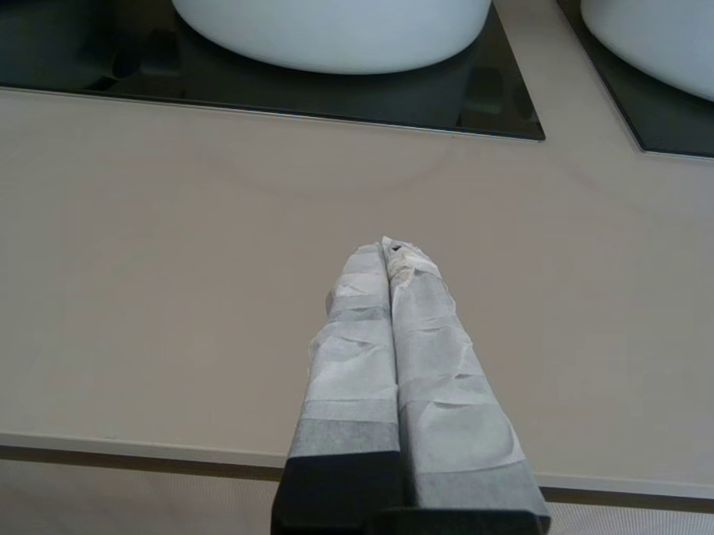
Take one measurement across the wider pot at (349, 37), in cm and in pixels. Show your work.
True span: about 25.7 cm
Edges: (205, 37), (477, 37)
Span in the image = 477 - 205 = 272 px
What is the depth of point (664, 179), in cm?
39.3
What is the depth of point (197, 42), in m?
0.468
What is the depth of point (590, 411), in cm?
26.3
